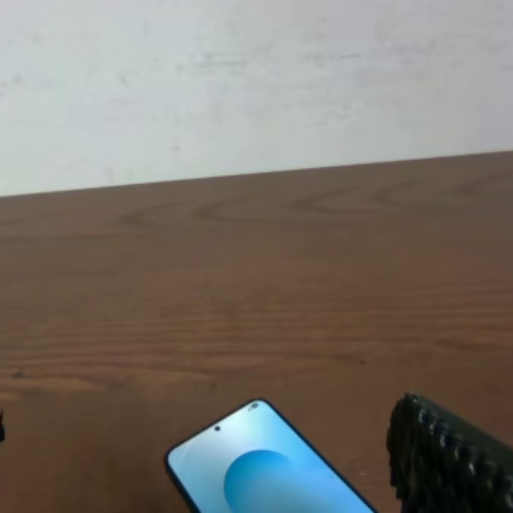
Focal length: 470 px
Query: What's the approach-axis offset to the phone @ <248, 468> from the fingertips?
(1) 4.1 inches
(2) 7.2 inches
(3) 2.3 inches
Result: (1)
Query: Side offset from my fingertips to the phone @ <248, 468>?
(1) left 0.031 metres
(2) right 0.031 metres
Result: (2)
